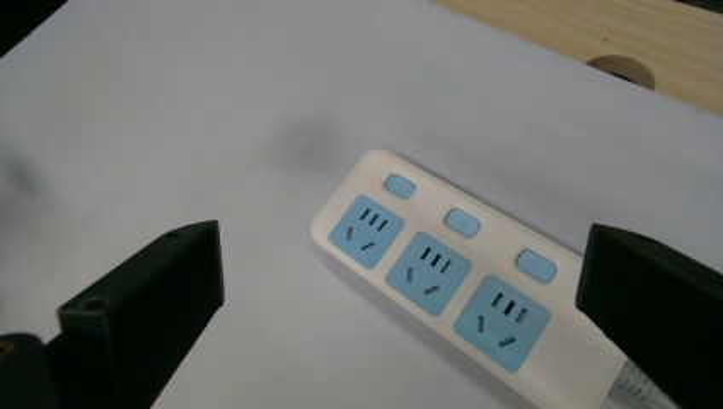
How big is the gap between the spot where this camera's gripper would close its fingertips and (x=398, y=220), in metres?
0.095

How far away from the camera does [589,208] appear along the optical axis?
21.3 cm

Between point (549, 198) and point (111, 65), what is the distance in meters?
0.425

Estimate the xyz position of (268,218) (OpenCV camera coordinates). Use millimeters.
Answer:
(-65, 10, 262)

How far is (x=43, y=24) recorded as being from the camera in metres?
0.442

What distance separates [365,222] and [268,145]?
4.70 inches

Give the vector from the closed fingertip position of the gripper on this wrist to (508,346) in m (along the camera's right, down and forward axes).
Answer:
(0.059, 0.059, 0.058)

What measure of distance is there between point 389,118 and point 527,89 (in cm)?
9.5

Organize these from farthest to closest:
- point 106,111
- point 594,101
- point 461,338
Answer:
point 106,111, point 594,101, point 461,338

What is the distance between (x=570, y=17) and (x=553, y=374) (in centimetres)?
26.9

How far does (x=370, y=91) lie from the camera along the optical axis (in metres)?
0.281

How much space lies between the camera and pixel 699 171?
20.6cm

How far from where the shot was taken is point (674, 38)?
263 millimetres

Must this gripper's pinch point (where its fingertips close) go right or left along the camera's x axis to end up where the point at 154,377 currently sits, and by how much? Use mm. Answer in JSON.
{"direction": "left", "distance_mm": 47}

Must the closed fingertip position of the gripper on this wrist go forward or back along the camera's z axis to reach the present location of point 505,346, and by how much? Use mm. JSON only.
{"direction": "forward", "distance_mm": 58}

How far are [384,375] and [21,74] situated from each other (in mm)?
506

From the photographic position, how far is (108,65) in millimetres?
380

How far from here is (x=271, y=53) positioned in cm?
32.4

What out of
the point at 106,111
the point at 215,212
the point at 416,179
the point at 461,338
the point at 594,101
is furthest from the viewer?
the point at 106,111

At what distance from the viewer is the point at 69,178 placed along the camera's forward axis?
332 millimetres

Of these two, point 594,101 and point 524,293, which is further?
point 594,101

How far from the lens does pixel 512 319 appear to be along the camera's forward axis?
0.174 m

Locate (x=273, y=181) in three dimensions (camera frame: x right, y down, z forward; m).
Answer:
(-0.064, -0.017, 0.273)

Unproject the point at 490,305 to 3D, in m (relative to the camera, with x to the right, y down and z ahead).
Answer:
(0.063, 0.049, 0.179)

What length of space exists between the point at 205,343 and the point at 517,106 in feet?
0.846

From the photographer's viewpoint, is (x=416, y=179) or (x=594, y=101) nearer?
(x=416, y=179)

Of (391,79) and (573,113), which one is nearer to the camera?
(573,113)
